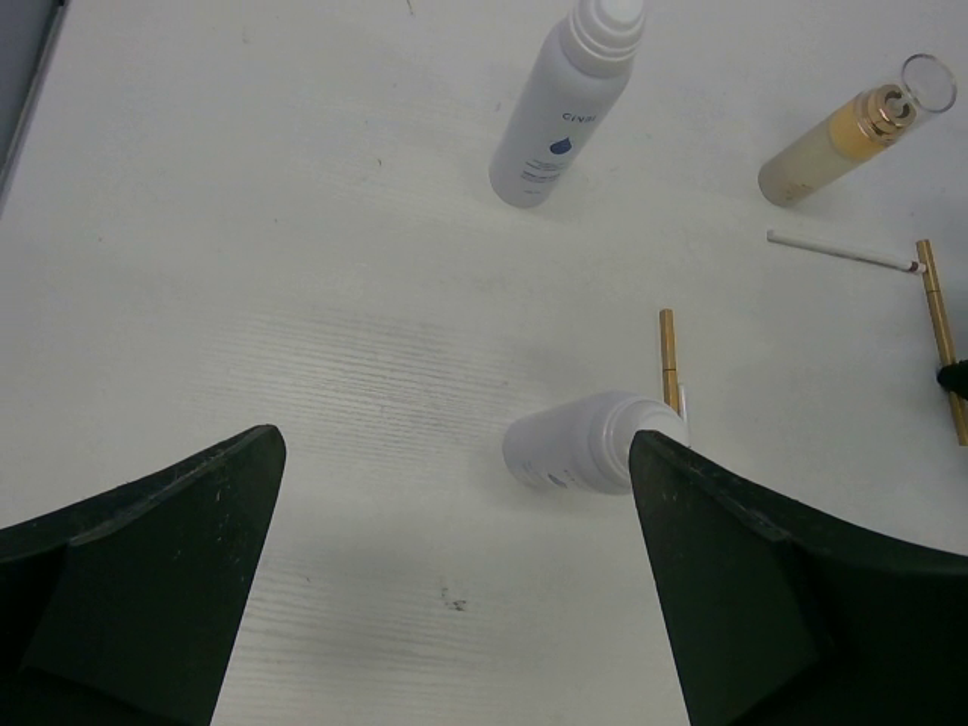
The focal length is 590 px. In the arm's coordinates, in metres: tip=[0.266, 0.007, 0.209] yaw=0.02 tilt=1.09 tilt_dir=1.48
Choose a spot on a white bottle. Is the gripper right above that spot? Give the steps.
White bottle: pixel (583, 67)
Spot straight below the gripper: (397, 469)
Offset right in the picture ≈ 0.064 m
Offset up in the picture ≈ 0.167 m
Picture right, in the arm's axes = (cos(yaw), sin(yaw)) = (cos(0.02), sin(0.02)) = (1.000, 0.020)
Picture up, in the arm's axes = (-sin(yaw), cos(yaw)) = (-0.020, 1.000)
Move = offset right · picture right + offset up · picture up = 0.064 · (1.000, 0.020) + 0.167 · (-0.020, 1.000) = (0.061, 0.168) m
Goal = tip + move = (0.266, 0.007) + (0.061, 0.168) = (0.327, 0.175) m
Length of the move = √(0.061² + 0.168²) = 0.179 m
Lined up (within 0.02 m)? 0.179 ≥ 0.02, so no
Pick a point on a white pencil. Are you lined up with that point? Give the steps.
White pencil: pixel (909, 265)
Spot straight below the gripper: (397, 469)
Offset right in the picture ≈ 0.368 m
Offset up in the picture ≈ 0.150 m
Picture right, in the arm's axes = (cos(yaw), sin(yaw)) = (cos(0.02), sin(0.02)) = (1.000, 0.020)
Picture up, in the arm's axes = (-sin(yaw), cos(yaw)) = (-0.020, 1.000)
Move = offset right · picture right + offset up · picture up = 0.368 · (1.000, 0.020) + 0.150 · (-0.020, 1.000) = (0.365, 0.157) m
Goal = tip + move = (0.266, 0.007) + (0.365, 0.157) = (0.631, 0.164) m
Length of the move = √(0.365² + 0.157²) = 0.397 m
Lined up (within 0.02 m)? 0.397 ≥ 0.02, so no
